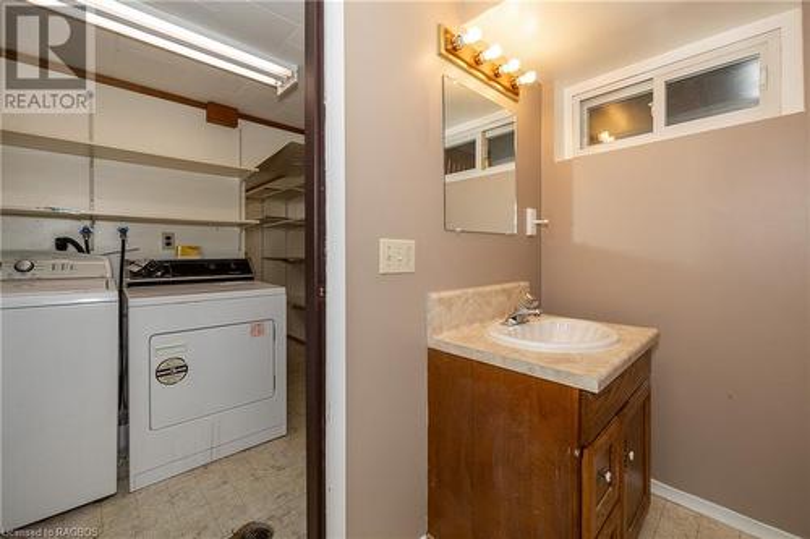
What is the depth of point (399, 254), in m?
1.23
